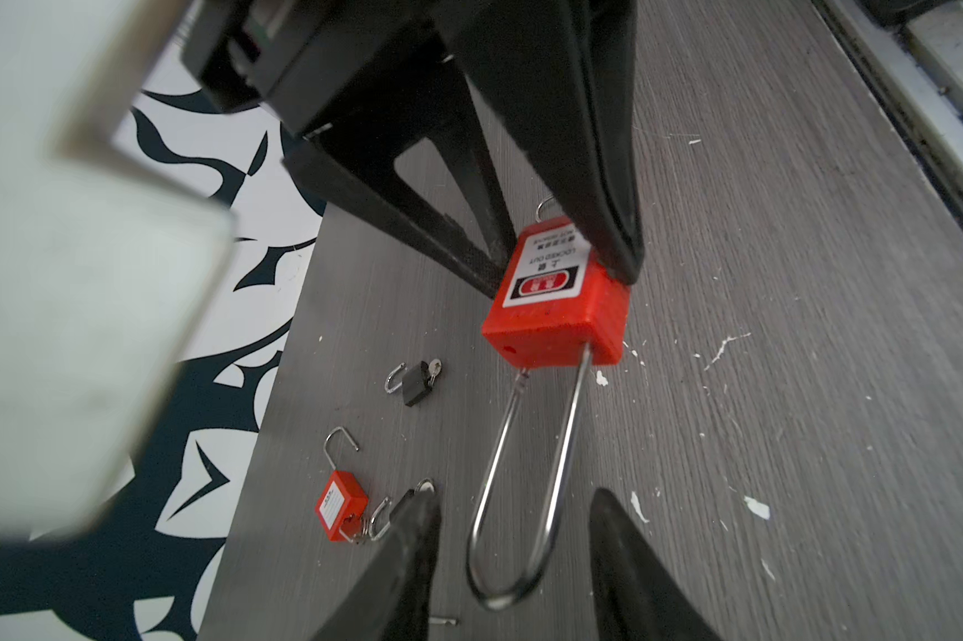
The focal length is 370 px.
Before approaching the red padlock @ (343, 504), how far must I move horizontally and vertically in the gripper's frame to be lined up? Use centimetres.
Left: 14.9 cm; down: 21.9 cm.
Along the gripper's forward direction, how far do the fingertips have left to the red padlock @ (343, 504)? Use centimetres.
16.4 cm.
